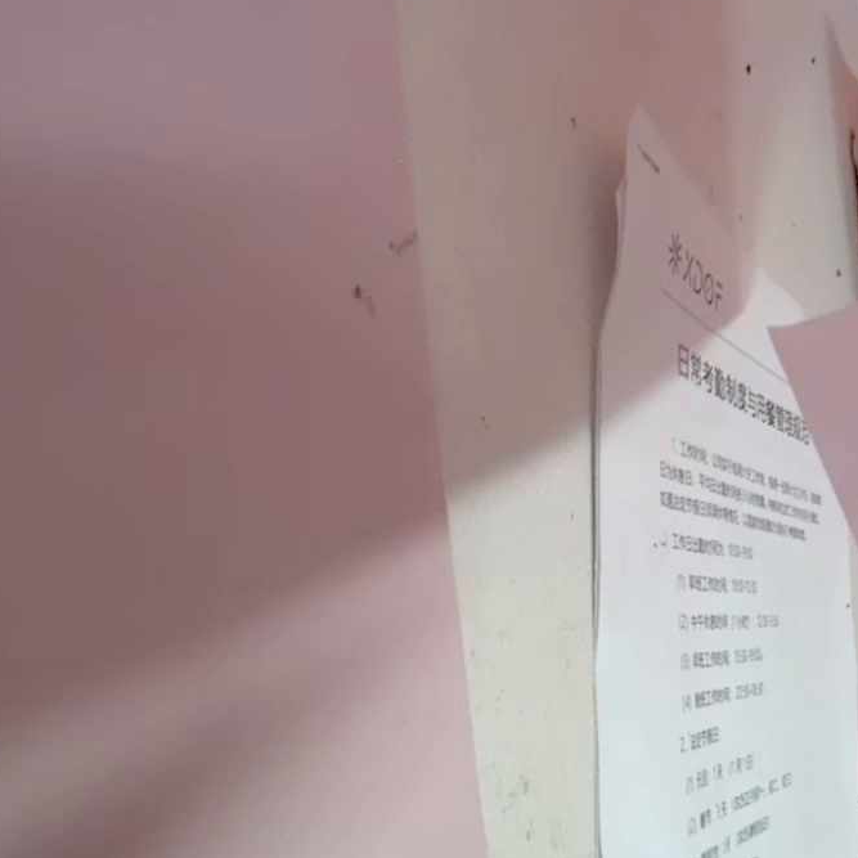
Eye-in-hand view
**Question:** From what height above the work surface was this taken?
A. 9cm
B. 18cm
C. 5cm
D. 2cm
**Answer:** A.

